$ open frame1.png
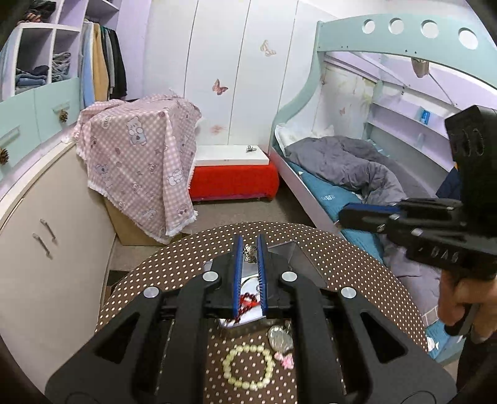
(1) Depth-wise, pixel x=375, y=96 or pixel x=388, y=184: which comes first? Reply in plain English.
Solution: Pixel x=388, y=184 is the nearer one.
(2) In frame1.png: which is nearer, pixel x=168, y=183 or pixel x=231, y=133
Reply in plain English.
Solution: Pixel x=168, y=183 is closest.
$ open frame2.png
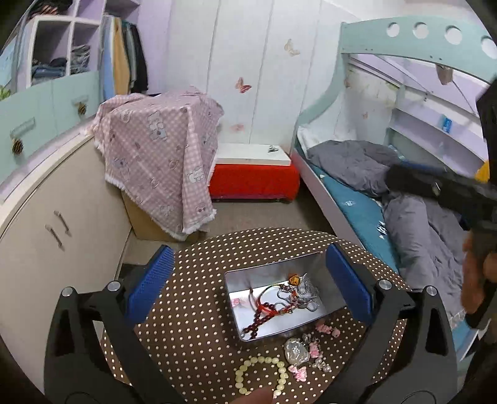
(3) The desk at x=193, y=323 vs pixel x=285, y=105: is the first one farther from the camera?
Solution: No
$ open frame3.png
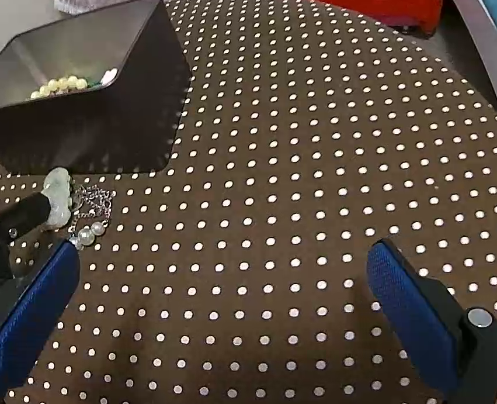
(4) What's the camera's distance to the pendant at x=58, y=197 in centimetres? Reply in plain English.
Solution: That's 20 centimeters.
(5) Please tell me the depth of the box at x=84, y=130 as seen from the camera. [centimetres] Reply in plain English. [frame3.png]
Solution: It's 18 centimeters away.
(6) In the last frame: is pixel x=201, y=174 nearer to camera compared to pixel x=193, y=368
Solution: No
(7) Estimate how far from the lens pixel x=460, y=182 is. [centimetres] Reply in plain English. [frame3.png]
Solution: About 17 centimeters from the camera.
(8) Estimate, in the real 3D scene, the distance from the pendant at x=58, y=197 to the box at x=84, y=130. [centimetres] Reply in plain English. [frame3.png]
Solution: Best guess: 5 centimeters.
